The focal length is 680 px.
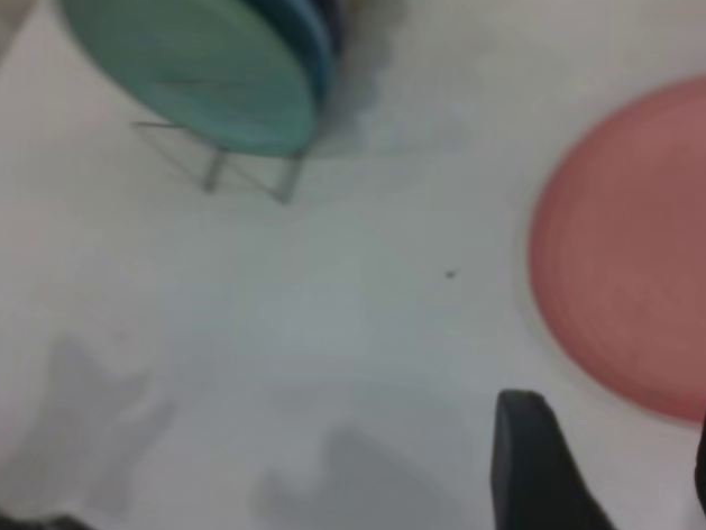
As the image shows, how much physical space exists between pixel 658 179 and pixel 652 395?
12.2cm

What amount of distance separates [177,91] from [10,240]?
0.935ft

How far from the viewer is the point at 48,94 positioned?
749 mm

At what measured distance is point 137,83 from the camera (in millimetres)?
520

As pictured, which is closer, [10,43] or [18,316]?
[18,316]

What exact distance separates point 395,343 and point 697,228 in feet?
0.599

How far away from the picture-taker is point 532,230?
0.406m

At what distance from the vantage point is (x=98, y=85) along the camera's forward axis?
2.322ft

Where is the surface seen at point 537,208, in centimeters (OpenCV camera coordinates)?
(11.0, -3.4, 41.0)

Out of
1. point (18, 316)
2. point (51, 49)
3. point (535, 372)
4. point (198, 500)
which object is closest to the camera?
point (535, 372)

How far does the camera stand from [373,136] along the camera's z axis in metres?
0.509

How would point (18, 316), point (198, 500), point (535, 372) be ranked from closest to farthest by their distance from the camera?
point (535, 372)
point (198, 500)
point (18, 316)

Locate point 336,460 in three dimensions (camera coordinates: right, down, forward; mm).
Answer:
(-10, 121, 421)

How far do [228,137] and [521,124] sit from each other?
227mm

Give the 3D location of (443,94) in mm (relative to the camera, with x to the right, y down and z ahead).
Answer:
(65, -122, 492)

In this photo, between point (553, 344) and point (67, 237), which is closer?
point (553, 344)

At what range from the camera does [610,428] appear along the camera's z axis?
13.96 inches

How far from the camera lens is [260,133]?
1.701 feet

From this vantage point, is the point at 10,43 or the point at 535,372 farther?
the point at 10,43

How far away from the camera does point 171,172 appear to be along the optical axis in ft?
1.977

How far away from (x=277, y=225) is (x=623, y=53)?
0.264 metres

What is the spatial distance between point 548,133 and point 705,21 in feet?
0.365

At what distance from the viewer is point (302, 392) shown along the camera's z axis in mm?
452
